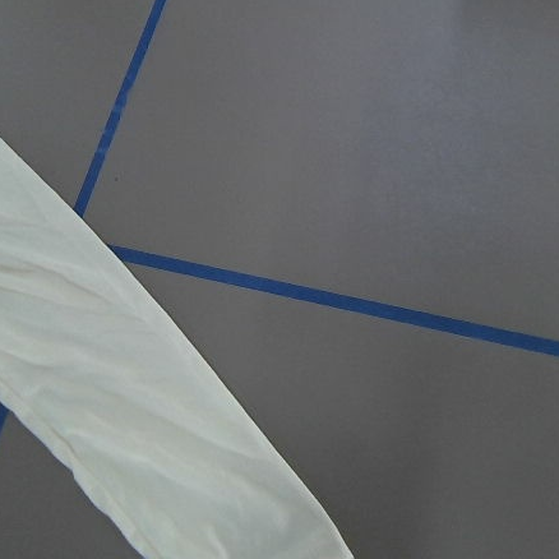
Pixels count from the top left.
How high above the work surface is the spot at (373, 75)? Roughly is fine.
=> It's 0.00 m up.
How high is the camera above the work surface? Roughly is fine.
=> It's 0.40 m up.
